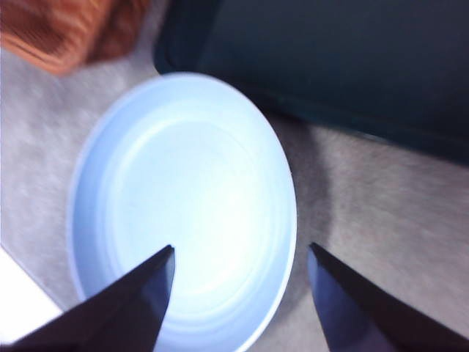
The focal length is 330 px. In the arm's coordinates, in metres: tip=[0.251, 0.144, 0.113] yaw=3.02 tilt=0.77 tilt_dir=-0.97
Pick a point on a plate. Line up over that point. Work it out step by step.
Plate: pixel (183, 204)
Spot straight below the gripper: (301, 249)
Offset right in the picture ≈ -0.100 m
Offset up in the picture ≈ 0.028 m
Picture right, in the arm's axes = (cos(yaw), sin(yaw)) = (cos(3.02), sin(3.02)) = (-0.993, 0.121)
Picture up, in the arm's axes = (-sin(yaw), cos(yaw)) = (-0.121, -0.993)
Move = offset right * picture right + offset up * picture up = -0.100 * (-0.993, 0.121) + 0.028 * (-0.121, -0.993) = (0.096, -0.040) m
Target = tip + move = (0.251, 0.144) + (0.096, -0.040) = (0.347, 0.104) m
Length of the move = sqrt(0.096^2 + (-0.040)^2) = 0.104 m
Lined up before moving (within 0.02 m)? 0.104 >= 0.02, so no
